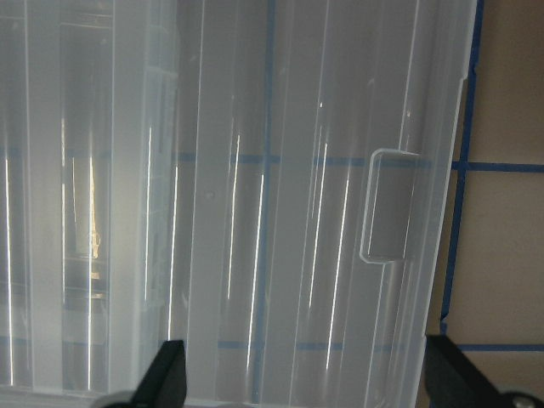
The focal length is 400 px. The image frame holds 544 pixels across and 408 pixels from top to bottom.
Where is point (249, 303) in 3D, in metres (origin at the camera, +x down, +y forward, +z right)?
(0.126, 0.501, -0.031)

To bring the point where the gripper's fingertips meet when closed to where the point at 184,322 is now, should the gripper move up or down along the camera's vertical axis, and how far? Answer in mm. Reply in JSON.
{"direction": "down", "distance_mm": 93}

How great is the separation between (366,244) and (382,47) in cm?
23.3

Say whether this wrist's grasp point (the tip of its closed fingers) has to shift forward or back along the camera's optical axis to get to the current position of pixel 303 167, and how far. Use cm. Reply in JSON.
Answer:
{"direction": "forward", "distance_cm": 31.3}

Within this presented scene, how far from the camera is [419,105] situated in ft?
1.524

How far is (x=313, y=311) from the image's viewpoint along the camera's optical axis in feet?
1.659

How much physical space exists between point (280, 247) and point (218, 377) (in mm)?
194

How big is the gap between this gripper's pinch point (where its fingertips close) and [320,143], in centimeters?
33.7

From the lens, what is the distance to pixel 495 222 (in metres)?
0.493

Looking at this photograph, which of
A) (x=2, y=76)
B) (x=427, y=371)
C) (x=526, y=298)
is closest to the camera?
(x=427, y=371)

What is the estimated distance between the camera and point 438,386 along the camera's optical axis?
0.443 feet

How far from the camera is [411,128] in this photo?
46.9cm

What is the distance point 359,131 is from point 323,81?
72 mm

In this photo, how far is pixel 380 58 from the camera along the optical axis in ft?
1.488

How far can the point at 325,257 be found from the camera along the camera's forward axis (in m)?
0.494

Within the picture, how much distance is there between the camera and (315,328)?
51.0 centimetres

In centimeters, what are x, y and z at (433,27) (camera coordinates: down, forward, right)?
(-20.1, 44.9, 18.1)

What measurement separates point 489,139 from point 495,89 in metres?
0.059

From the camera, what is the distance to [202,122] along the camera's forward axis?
46.0 centimetres

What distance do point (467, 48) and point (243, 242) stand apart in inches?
13.68

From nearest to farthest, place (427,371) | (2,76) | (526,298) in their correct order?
(427,371) → (2,76) → (526,298)

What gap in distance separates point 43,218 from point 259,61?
1.007ft

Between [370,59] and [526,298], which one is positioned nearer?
[370,59]

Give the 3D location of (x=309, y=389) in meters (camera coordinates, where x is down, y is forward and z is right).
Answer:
(0.247, 0.525, 0.048)

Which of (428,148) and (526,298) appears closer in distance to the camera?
(428,148)

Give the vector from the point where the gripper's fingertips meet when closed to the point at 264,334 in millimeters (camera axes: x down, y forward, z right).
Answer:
(110, 349, -23)
